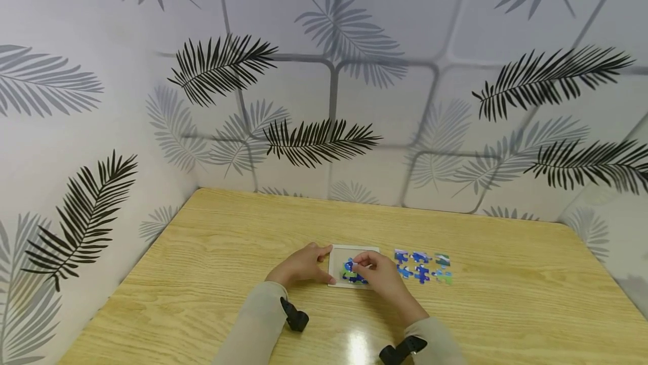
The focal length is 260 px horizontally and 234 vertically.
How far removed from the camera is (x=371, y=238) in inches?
24.24

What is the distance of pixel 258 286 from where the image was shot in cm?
41.1

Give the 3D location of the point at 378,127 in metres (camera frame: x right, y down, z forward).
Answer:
(0.120, -0.133, 0.564)

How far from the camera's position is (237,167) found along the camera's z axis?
0.683 meters

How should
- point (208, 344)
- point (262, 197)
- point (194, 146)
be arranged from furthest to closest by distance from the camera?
point (262, 197), point (194, 146), point (208, 344)

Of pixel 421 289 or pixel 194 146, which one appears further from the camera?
pixel 194 146

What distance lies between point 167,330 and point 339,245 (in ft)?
1.179

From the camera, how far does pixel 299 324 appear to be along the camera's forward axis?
438mm

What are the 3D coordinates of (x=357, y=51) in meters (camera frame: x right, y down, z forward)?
(0.062, -0.262, 0.470)

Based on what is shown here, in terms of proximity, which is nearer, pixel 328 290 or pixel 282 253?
pixel 328 290

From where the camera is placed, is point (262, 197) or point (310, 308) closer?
point (310, 308)

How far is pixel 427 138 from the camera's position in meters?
0.571

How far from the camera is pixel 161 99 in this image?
557 millimetres

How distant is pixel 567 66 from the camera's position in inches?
17.69

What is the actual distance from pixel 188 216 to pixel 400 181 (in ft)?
1.775

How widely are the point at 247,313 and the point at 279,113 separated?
0.423m

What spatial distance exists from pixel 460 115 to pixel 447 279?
0.369 metres

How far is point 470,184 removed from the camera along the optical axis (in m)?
0.633

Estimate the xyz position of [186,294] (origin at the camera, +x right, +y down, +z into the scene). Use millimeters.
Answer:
(-262, 237, 503)

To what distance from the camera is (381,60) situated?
1.555 feet

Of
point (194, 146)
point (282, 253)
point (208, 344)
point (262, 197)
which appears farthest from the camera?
point (262, 197)

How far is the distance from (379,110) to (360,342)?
47.6 centimetres

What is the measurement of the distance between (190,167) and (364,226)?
48.7cm
